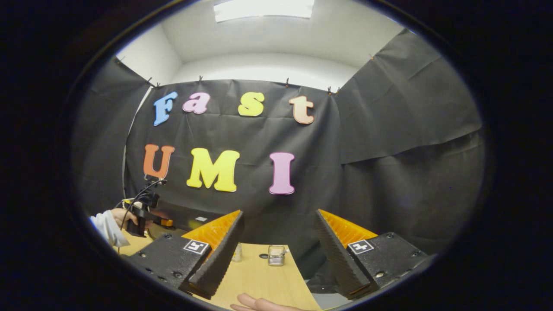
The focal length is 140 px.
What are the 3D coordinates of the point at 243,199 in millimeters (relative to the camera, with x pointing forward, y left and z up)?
(849, 222, -304)

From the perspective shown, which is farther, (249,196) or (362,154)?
(249,196)

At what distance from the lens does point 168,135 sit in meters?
0.842

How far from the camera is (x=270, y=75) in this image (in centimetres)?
113.3

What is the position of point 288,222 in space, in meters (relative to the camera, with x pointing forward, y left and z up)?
(0.847, -0.072, -0.496)

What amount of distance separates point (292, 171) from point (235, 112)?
65.4 cm

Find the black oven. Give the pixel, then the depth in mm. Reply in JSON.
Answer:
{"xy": [185, 218], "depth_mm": 745}

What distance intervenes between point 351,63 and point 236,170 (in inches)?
112.56

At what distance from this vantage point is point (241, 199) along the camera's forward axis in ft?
2.781

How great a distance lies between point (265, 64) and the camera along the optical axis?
5.242 feet

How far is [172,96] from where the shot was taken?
2.934ft

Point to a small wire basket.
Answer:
(276, 255)

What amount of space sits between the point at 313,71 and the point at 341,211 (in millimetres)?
2051

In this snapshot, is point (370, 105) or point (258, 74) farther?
point (258, 74)

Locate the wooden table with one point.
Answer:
(263, 276)

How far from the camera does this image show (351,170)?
818mm

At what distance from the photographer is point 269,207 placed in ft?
2.803

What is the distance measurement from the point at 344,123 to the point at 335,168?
0.403 metres

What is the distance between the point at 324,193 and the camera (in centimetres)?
88.9

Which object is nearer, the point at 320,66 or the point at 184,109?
the point at 184,109
